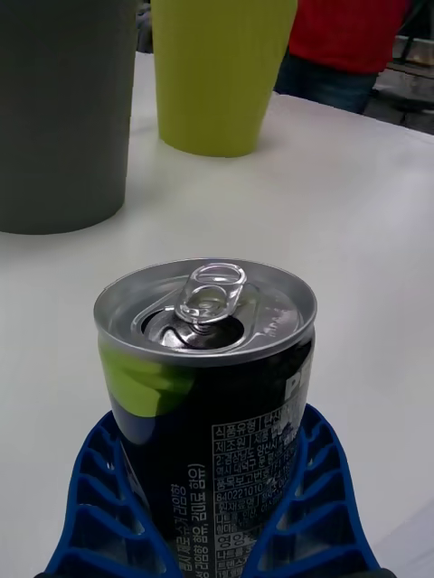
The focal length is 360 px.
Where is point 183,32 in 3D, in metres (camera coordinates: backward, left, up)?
(-0.416, 0.037, 0.306)

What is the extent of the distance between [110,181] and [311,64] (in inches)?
42.01

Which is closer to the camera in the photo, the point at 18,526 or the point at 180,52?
the point at 18,526

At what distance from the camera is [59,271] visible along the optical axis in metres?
0.278

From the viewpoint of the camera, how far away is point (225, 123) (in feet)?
1.582

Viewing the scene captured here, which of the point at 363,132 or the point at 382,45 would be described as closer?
the point at 363,132

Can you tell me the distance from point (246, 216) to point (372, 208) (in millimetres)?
174

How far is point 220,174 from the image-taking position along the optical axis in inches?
18.26

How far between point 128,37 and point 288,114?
560 mm

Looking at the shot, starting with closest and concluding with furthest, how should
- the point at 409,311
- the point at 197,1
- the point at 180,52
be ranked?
the point at 409,311 < the point at 197,1 < the point at 180,52

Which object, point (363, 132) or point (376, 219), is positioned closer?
point (376, 219)

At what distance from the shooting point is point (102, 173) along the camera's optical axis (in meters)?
0.311

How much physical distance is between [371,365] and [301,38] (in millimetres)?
1175

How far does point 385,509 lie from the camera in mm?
174

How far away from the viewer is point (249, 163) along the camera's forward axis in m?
0.507

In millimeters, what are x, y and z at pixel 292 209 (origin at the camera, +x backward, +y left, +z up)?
(-414, -89, 96)

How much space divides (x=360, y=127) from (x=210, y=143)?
1.401 ft

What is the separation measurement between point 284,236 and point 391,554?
10.63 inches

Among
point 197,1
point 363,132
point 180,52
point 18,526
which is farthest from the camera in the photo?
point 363,132

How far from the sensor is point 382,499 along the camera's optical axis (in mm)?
177

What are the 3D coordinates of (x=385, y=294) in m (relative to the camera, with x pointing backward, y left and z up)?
(-0.310, -0.149, -0.003)

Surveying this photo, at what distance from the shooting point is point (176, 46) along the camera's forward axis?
43.0 centimetres

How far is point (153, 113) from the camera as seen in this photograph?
0.631 meters
